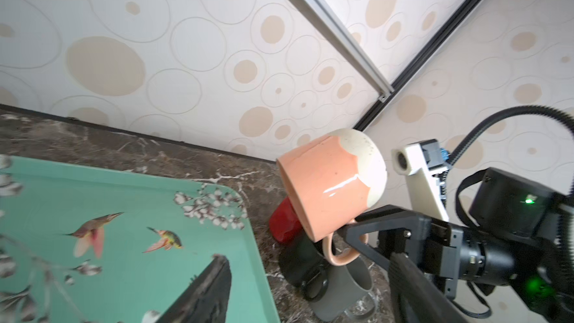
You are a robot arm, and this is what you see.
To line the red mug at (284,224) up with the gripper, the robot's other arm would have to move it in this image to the right.
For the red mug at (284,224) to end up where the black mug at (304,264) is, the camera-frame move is 4.4 cm to the right, 5.3 cm down and 6.0 cm back.
